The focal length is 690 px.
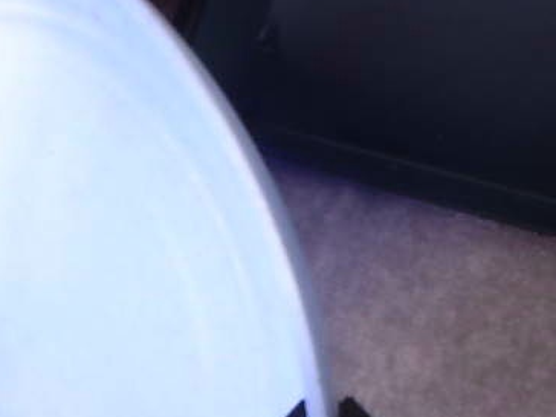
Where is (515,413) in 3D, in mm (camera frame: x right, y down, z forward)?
(78, 67, 219)

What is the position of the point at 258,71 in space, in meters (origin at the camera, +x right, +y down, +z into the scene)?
(-0.008, -0.058, 0.297)

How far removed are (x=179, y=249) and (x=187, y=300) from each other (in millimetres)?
11

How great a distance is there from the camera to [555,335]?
0.219 metres

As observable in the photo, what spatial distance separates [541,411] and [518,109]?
10.3cm

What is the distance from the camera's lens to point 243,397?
13.4cm

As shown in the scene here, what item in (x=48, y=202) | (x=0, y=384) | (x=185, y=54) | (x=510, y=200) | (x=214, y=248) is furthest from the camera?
(x=510, y=200)

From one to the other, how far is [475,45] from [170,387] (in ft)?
0.560

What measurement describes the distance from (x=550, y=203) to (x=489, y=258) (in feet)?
0.091

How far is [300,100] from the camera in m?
0.284

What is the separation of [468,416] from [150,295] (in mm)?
131

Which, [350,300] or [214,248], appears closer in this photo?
[214,248]

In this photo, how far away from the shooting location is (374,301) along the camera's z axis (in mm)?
252

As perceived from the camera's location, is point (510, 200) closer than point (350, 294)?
Yes

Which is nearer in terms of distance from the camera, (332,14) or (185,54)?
(185,54)

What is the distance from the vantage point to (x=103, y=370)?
160 mm

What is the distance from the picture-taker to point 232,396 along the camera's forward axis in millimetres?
136

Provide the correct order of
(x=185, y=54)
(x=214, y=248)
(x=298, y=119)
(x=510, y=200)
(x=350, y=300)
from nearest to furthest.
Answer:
1. (x=185, y=54)
2. (x=214, y=248)
3. (x=510, y=200)
4. (x=350, y=300)
5. (x=298, y=119)

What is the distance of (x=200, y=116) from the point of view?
112mm

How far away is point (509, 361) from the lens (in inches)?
8.81

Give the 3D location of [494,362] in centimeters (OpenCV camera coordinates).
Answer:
(7.3, 5.2, 22.6)

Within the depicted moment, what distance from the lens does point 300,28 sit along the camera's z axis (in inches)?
11.45

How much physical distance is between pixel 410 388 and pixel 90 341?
123 millimetres
